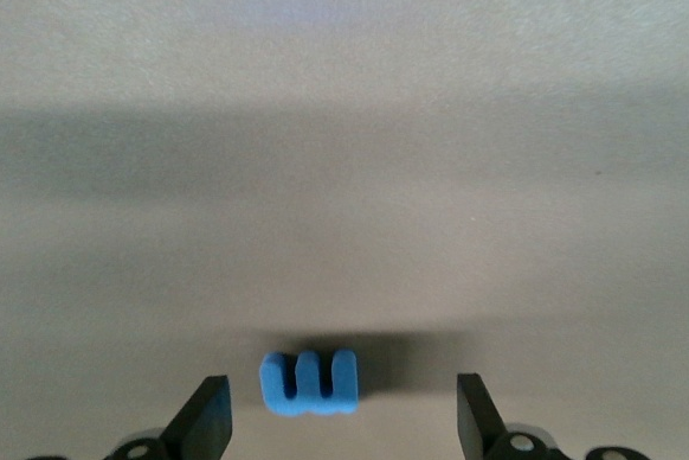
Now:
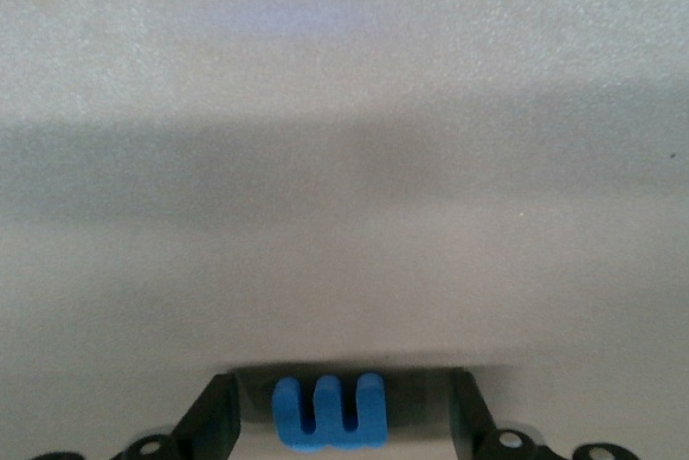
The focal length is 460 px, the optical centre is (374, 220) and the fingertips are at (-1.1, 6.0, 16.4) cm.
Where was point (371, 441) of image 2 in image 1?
[344, 407]
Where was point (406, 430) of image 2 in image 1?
[375, 394]
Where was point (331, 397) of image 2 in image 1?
[312, 371]
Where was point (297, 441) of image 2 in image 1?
[280, 405]
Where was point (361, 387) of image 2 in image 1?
[338, 361]
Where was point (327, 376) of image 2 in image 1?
[308, 351]
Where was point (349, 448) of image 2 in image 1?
[325, 412]
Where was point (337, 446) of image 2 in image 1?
[315, 410]
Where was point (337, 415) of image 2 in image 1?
[316, 384]
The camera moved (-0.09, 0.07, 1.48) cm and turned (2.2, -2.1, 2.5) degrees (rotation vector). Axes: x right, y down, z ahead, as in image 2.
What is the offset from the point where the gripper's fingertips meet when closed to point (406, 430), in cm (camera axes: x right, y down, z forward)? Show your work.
Same point in image 1: (375, 394)
Lens distortion: small
With the camera's turn undone = (375, 394) rotated by (-2.2, 2.1, -2.5) degrees = (400, 414)
Disparity in y = 414 - 430 = -16 px
Pixels from centre = 414 - 220 = 194 px
Depth = (focal length * move down - pixels from centre * move ahead) / disparity = (460 * 0.07 - 194 * 1.48) / (-16) = (32.2 - 287.12) / (-16) = -254.92 / (-16) = 15.9 cm
Right of the camera = (x - centre x) * depth / focal length = (406 - 374) * 15.9 / 460 = 1.1 cm
Down from the camera = (y - centre y) * depth / focal length = (430 - 220) * 15.9 / 460 = 7.3 cm
From the fingertips = (right, down, depth) - fingertips = (1.1, 7.3, 15.9) - (-1.1, 6.0, 16.4) = (2.2, 1.3, -0.5) cm
If I closed now, would that point be between the fingertips? maybe
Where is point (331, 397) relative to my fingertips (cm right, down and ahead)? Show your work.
Same point in image 1: (312, 371)
Lens distortion: small
With the camera's turn undone = (312, 371) rotated by (-2.2, 2.1, -2.5) degrees = (335, 392)
Disparity in y = 392 - 397 = -5 px, too small to triangulate
Depth: about 14.3 cm
Right of the camera = (x - centre x) * depth / focal length = (331 - 374) * 14.3 / 460 = -1.3 cm
Down from the camera = (y - centre y) * depth / focal length = (397 - 220) * 14.3 / 460 = 5.5 cm
From the fingertips = (right, down, depth) - fingertips = (-1.3, 5.5, 14.3) - (-1.1, 6.0, 16.4) = (-0.2, -0.5, -2.1) cm
If I closed now, would that point be between the fingertips? yes
